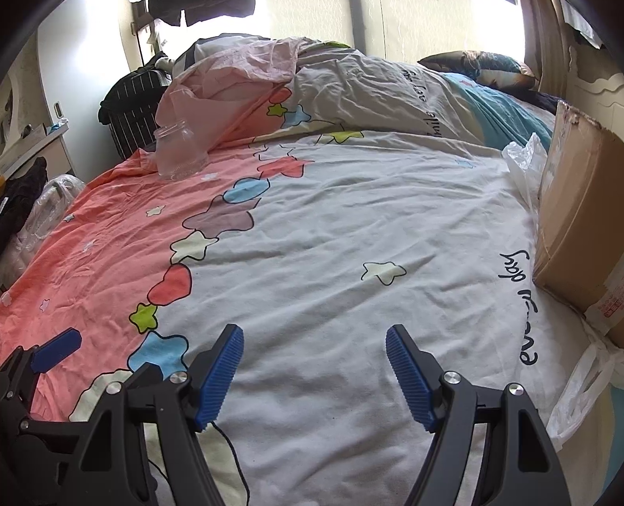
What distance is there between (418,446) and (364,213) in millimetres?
198

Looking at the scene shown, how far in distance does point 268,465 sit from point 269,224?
200 millimetres

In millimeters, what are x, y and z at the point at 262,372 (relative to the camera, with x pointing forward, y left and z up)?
(131, 30, -71)

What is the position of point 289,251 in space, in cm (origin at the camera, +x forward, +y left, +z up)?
(20.0, 1.8, 0.1)

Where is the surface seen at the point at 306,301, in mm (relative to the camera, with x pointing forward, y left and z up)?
(162, 4, -33)

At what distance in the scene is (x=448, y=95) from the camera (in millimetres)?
360

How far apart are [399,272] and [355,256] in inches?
1.44

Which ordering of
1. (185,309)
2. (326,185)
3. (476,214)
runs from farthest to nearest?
(326,185) → (476,214) → (185,309)

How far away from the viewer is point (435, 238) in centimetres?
19.2

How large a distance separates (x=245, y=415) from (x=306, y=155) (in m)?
0.335

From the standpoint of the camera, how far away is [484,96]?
0.356 meters

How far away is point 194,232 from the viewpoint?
0.786 feet

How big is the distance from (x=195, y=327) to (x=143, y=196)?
308mm

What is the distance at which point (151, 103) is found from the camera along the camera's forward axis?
0.612 metres

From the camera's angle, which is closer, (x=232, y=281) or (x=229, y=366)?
(x=229, y=366)

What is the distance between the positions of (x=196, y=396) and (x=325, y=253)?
14.7cm

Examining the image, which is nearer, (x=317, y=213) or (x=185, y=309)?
(x=185, y=309)

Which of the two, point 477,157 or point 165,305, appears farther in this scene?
point 477,157

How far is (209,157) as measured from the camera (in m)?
0.406

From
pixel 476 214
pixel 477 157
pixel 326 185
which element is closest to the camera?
pixel 476 214

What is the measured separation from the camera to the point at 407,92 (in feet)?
1.172

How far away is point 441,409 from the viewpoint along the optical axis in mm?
59

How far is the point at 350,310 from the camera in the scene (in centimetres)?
15.3
